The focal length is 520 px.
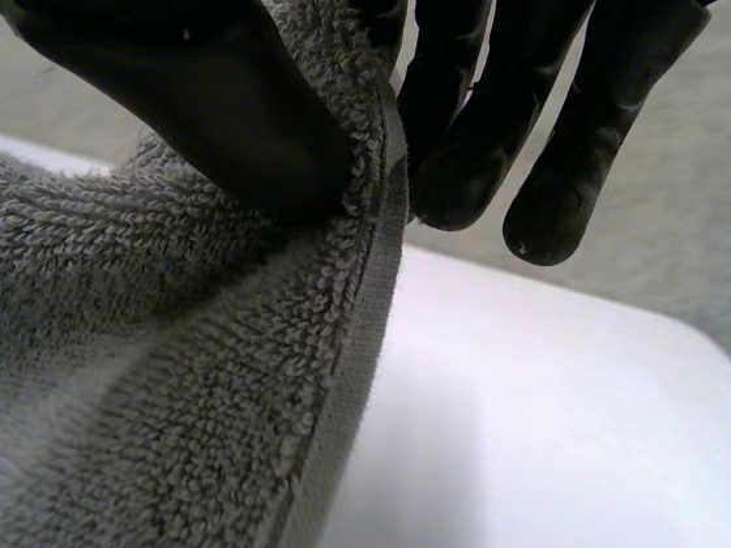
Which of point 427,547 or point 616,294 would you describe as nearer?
point 427,547

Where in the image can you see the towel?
(166, 415)

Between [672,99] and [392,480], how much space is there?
1.703ft

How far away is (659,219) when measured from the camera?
0.59m

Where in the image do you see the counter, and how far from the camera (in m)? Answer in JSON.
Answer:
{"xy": [556, 429], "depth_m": 0.345}

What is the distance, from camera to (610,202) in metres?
0.60

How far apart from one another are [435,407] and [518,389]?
0.267ft

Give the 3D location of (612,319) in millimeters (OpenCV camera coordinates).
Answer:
(281, 51, 575)

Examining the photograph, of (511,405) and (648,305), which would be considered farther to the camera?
(648,305)

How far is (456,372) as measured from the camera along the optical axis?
0.40 metres

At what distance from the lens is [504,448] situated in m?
0.32

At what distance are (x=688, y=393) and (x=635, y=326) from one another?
0.13m

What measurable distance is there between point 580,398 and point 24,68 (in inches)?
29.12

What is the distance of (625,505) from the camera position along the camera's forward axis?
29.1cm

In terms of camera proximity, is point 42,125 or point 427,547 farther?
point 42,125

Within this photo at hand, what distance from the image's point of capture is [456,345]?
0.44 m

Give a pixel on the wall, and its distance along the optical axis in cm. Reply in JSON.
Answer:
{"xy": [726, 219], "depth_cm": 58.2}

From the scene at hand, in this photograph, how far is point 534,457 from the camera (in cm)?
31.4

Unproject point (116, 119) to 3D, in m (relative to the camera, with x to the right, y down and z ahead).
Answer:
(-0.316, -0.197, 0.657)

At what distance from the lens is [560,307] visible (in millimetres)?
576
